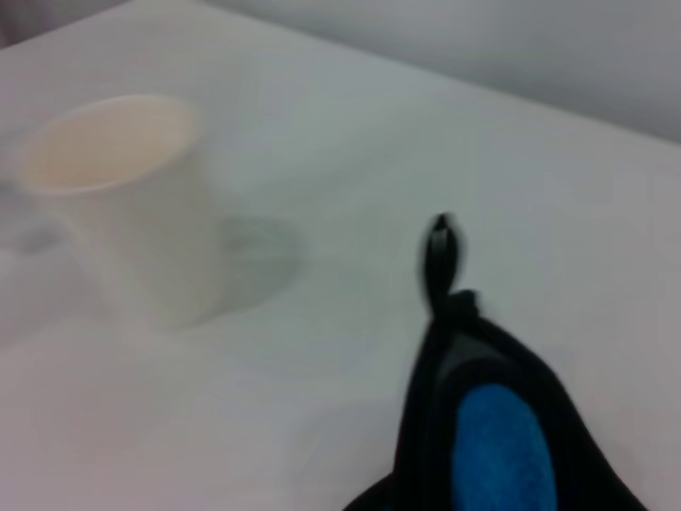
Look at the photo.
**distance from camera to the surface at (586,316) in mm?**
300 mm

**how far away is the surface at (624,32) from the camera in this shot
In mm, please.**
402 mm

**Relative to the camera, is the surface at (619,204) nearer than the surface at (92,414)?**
no

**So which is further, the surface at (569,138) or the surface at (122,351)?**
the surface at (569,138)

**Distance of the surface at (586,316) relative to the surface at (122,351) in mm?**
222 mm

